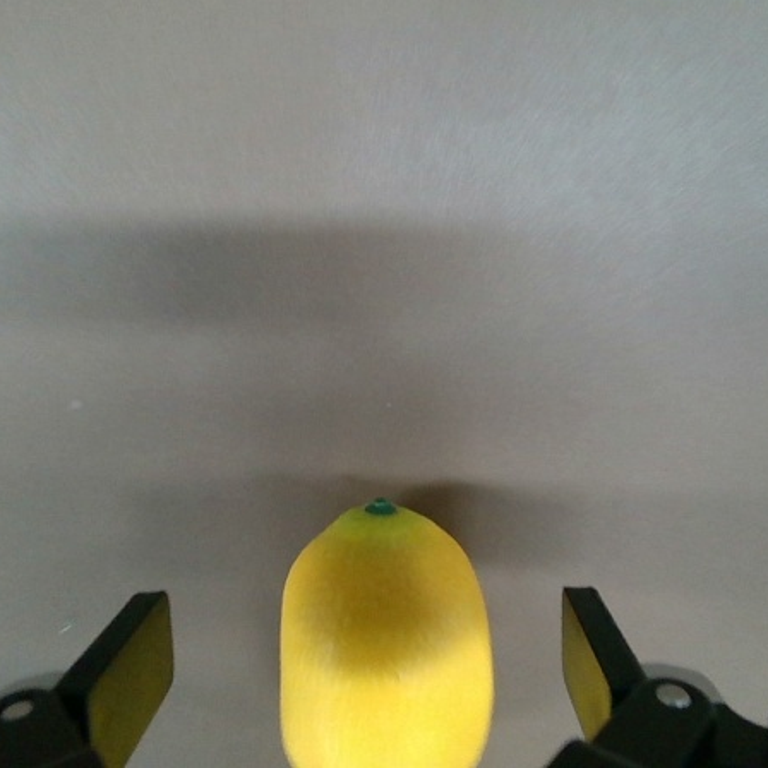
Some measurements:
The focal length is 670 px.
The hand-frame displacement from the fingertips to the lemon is zero centimetres to the right, zero centimetres down and one centimetre back.
